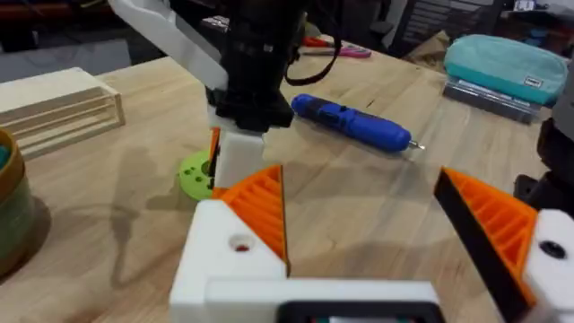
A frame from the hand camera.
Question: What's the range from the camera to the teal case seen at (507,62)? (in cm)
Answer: 71.9 centimeters from the camera.

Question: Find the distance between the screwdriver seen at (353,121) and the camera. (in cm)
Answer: Roughly 52.3 centimeters.

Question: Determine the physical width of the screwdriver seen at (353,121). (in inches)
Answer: About 1.8 inches across.

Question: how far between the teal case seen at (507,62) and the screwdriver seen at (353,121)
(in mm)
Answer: About 455 millimeters, straight-line.

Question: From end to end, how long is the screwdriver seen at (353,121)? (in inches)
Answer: I'd put the screwdriver seen at (353,121) at 8.1 inches.

